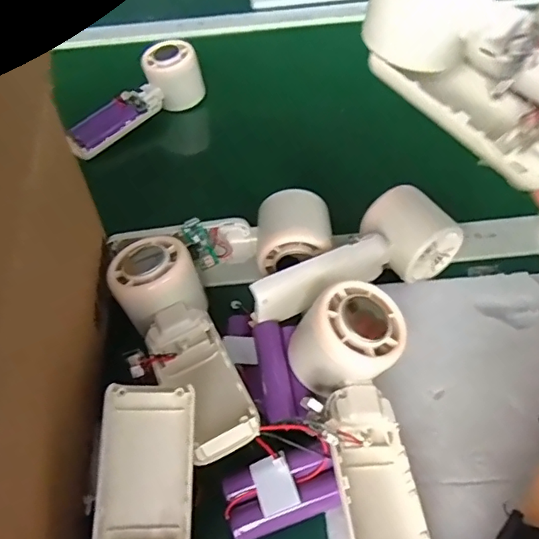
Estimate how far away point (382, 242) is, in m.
0.34
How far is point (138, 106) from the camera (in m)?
0.54
